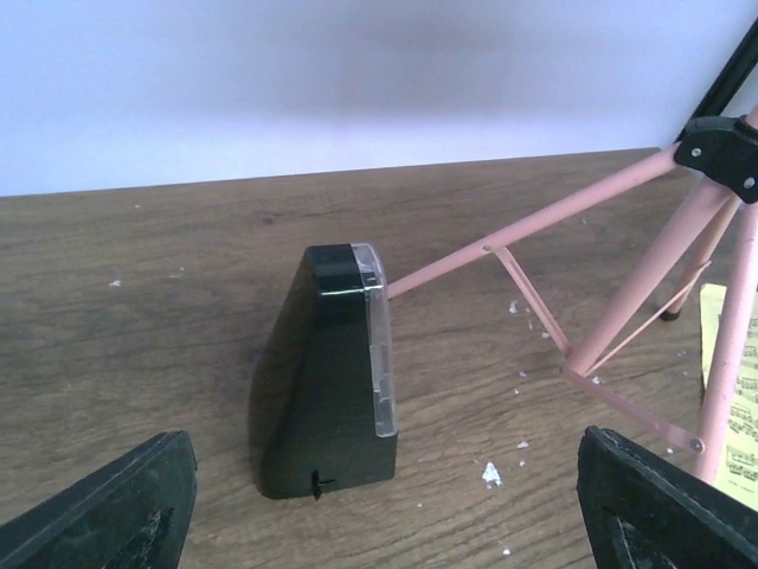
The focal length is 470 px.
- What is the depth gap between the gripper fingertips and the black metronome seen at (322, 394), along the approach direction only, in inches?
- 5.8 inches from the fingertips.
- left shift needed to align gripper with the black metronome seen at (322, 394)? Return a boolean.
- True
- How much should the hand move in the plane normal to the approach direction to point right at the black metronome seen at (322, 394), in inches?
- It's 1.4 inches to the left and 3.9 inches down.
